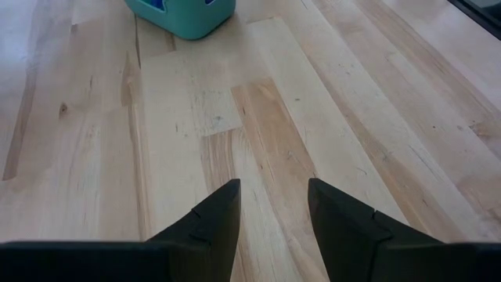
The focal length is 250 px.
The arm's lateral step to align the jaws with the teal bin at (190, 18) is eight centimetres to the left.
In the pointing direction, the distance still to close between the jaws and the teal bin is twenty centimetres.
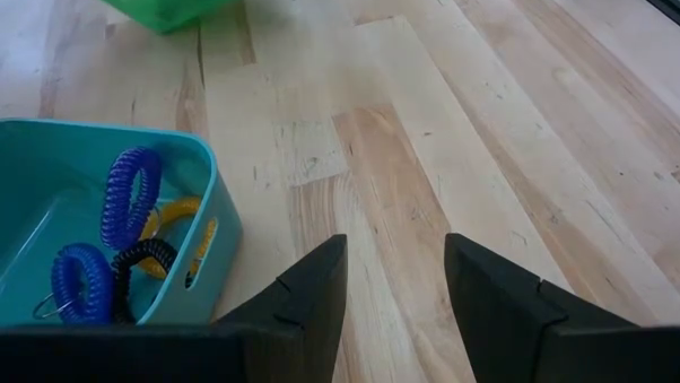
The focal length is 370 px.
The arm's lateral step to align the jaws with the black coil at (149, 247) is twelve centimetres to the left.
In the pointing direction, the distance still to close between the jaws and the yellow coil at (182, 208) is ten centimetres.
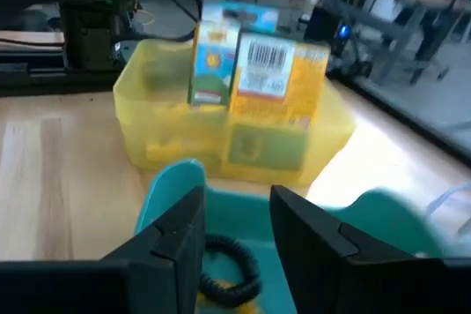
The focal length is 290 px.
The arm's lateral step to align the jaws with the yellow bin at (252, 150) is two centimetres to the right.
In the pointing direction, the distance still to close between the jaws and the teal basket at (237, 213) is six centimetres.
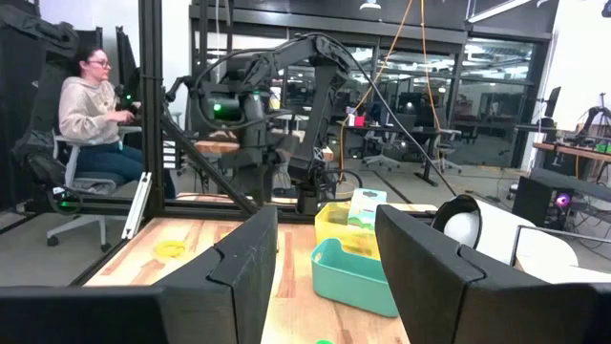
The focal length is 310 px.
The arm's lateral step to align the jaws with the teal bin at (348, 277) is five centimetres to the right.
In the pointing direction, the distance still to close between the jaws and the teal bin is twenty-six centimetres.
